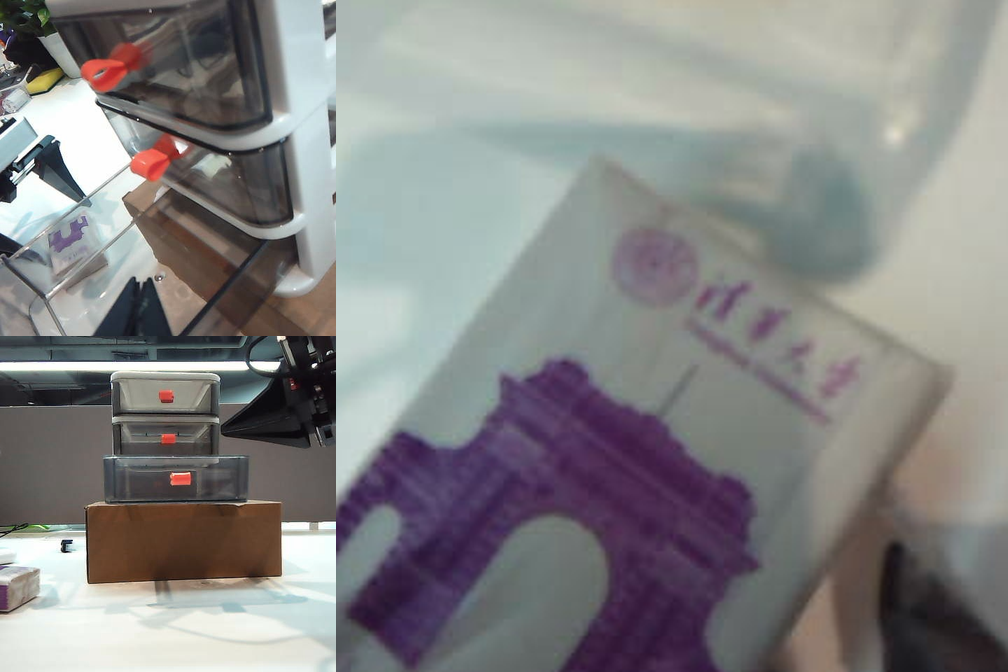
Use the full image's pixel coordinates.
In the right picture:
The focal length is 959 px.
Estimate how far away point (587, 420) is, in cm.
10.5
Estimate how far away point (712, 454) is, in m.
0.104
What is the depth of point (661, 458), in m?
0.104
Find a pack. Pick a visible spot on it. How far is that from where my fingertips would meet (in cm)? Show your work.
Where the fingertips would meet: at (512, 583), depth ≈ 9.5 cm
Pack: at (589, 516), depth ≈ 10.2 cm
Forward = object depth − fingertip depth = 10.2 − 9.5 = 0.7 cm
Right of the fingertips ≈ 0.7 cm
Down from the fingertips ≈ -0.4 cm
Total distance = √(forward² + right² + down²) = √(0.7² + 0.7² + (-0.4)²) = 1.1 cm
